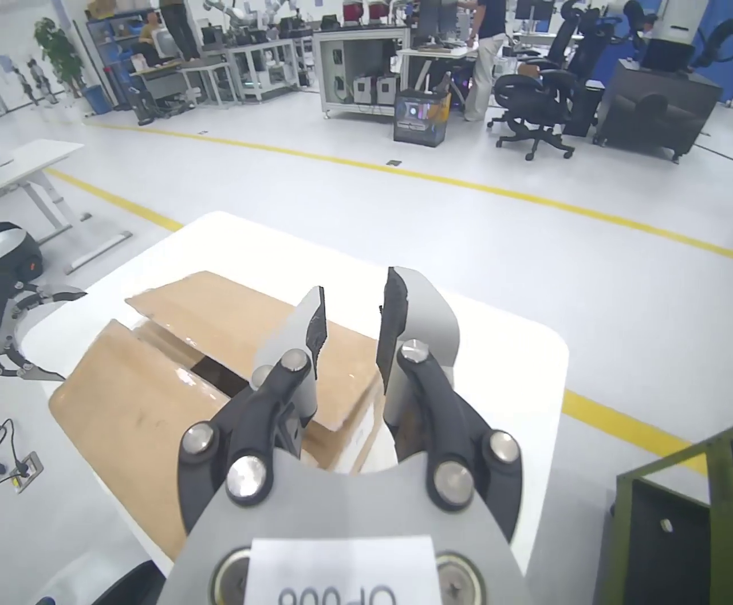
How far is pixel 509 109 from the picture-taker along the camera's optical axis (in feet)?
7.668

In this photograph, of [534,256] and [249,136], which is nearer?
[534,256]

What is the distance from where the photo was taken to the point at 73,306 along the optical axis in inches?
24.19

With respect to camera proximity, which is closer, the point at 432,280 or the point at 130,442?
the point at 130,442

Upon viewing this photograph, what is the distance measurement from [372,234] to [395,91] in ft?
6.900

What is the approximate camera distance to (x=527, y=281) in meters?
1.394

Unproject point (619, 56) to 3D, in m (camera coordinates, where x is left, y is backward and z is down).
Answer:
(-2.671, -2.341, -2.398)

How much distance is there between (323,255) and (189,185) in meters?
2.301

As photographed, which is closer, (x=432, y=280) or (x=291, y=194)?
(x=432, y=280)

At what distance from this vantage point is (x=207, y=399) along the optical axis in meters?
0.264

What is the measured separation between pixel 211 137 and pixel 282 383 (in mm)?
3957

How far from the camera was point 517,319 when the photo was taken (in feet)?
1.628

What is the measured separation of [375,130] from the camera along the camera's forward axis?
2.939 meters

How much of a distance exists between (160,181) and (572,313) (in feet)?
10.670

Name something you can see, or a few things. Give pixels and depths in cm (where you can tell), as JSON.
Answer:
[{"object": "dark slit", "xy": [214, 372]}, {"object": "green-framed cart", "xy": [676, 505]}, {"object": "box", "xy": [171, 368], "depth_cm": 28.8}]

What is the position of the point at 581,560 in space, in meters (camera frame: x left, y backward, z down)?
(-0.653, -0.685, 0.758)

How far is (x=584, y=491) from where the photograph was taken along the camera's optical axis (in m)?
0.797

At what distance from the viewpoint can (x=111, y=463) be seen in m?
0.237
